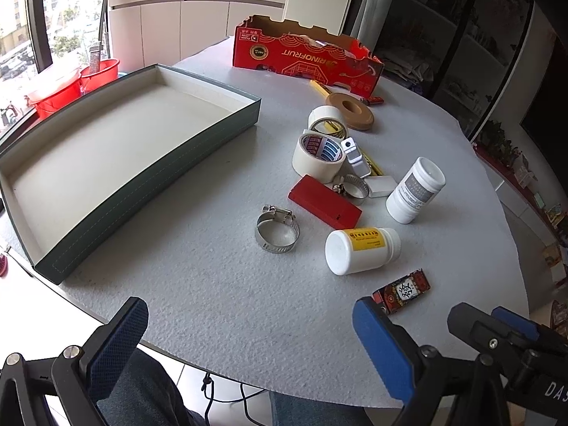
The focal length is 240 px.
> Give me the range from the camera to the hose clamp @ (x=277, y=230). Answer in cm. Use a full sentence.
The hose clamp @ (x=277, y=230) has a depth from the camera of 20.6 centimetres.
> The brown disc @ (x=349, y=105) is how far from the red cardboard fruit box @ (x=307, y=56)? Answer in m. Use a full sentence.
The real-world distance between the red cardboard fruit box @ (x=307, y=56) and the brown disc @ (x=349, y=105) is approximately 0.135 metres.
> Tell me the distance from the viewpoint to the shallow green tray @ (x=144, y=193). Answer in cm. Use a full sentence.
The shallow green tray @ (x=144, y=193) lies at roughly 19.2 centimetres from the camera.
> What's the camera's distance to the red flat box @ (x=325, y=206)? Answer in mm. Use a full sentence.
In camera coordinates, the red flat box @ (x=325, y=206) has a depth of 214 millimetres.
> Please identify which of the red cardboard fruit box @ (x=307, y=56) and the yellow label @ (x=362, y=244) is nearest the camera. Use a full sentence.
In the comparison between the red cardboard fruit box @ (x=307, y=56) and the yellow label @ (x=362, y=244), the closer to the camera is the yellow label.
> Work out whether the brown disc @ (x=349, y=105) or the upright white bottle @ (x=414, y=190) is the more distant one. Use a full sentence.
Between the brown disc @ (x=349, y=105) and the upright white bottle @ (x=414, y=190), the greater distance from the camera belongs to the brown disc.
